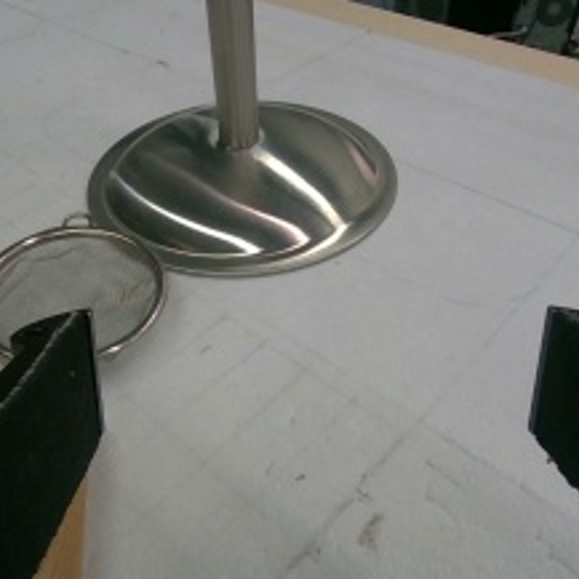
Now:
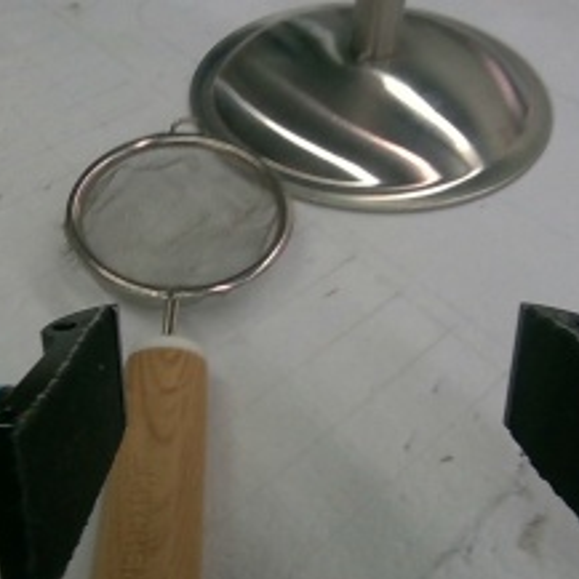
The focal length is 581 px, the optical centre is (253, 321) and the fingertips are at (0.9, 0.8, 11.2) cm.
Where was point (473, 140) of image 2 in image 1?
[336, 204]
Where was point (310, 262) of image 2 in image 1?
[188, 325]
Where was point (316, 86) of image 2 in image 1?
[199, 173]
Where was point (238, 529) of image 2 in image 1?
[121, 557]
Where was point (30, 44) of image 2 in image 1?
out of view
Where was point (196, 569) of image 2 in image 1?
out of view
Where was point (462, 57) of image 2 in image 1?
[325, 136]
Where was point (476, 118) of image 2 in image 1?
[337, 186]
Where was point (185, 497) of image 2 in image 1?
[67, 532]
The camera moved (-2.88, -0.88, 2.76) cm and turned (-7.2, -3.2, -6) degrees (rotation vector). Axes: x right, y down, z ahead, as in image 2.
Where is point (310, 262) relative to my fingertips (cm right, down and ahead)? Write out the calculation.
In image 1: (188, 325)
Lens distortion: small
With the camera's turn undone = (188, 325) rotated by (7.2, 3.2, 6) degrees = (224, 247)
Parallax in x = 224 - 310 = -86 px
Pixels from centre = 224 - 253 = -29 px
Depth = (focal length * move right - pixels from centre * move ahead) / parallax = (581 * (-2.88) - (-29) * 2.76) / (-86) = (-1673.28 - (-80.04)) / (-86) = -1593.24 / (-86) = 18.5 cm
Right of the camera = (x - centre x) * depth / focal length = (310 - 253) * 18.5 / 581 = 1.8 cm
Down from the camera = (y - centre y) * depth / focal length = (262 - 321) * 18.5 / 581 = -1.9 cm
From the fingertips = (right, down, depth) - fingertips = (1.8, -1.9, 18.5) - (0.9, 0.8, 11.2) = (0.9, -2.7, 7.3) cm
If I closed now, would that point be between the fingertips? no
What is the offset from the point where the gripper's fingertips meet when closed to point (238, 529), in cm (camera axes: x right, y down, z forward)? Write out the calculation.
In image 1: (121, 557)
Lens distortion: small
With the camera's turn undone = (121, 557) rotated by (7.2, 3.2, 6) degrees = (140, 461)
Parallax in x = 140 - 238 = -98 px
Pixels from centre = 140 - 253 = -113 px
Depth = (focal length * move right - pixels from centre * move ahead) / parallax = (581 * (-2.88) - (-113) * 2.76) / (-98) = (-1673.28 - (-311.88)) / (-98) = -1361.4 / (-98) = 13.9 cm
Right of the camera = (x - centre x) * depth / focal length = (238 - 253) * 13.9 / 581 = -0.4 cm
Down from the camera = (y - centre y) * depth / focal length = (529 - 321) * 13.9 / 581 = 5.0 cm
From the fingertips = (right, down, depth) - fingertips = (-0.4, 5.0, 13.9) - (0.9, 0.8, 11.2) = (-1.3, 4.2, 2.7) cm
If I closed now, would that point be between the fingertips? no
